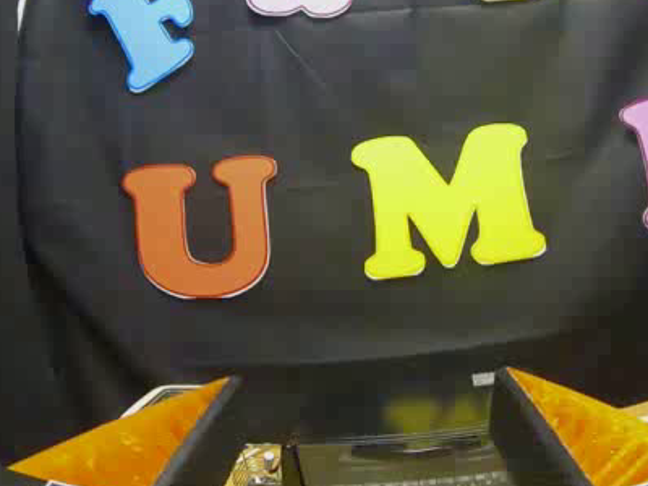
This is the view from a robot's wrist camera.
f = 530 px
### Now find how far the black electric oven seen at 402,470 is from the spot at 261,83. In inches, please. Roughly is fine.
32 in

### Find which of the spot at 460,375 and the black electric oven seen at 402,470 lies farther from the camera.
the spot at 460,375

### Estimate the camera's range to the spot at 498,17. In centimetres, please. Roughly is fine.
91 cm

